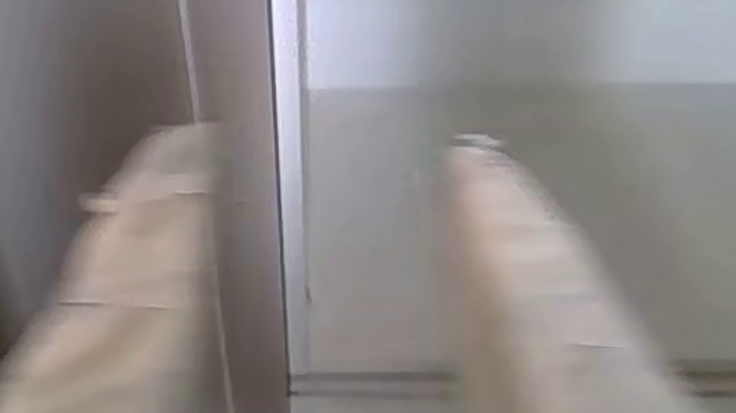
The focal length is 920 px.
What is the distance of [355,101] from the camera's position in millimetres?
1245

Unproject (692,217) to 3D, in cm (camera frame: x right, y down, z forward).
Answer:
(35.7, 1.1, 108.9)

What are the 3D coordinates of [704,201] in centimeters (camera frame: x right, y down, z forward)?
(37.7, -0.6, 111.0)

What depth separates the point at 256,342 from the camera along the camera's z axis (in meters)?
0.71

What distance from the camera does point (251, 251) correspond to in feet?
2.03

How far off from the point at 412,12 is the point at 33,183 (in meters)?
0.71

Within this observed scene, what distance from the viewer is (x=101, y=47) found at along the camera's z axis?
1.627ft

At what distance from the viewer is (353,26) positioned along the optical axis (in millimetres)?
1185

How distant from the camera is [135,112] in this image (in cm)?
52.6

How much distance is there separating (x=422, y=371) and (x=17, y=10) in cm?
57.4

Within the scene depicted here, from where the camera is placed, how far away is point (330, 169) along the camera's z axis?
113.7 centimetres

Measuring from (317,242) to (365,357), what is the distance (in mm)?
163

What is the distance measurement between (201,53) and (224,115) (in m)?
0.04

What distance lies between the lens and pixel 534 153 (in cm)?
116.7

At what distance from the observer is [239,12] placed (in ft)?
1.61

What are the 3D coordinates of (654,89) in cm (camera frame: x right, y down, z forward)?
(37.1, -15.4, 127.6)

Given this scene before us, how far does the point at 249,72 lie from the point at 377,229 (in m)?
0.56
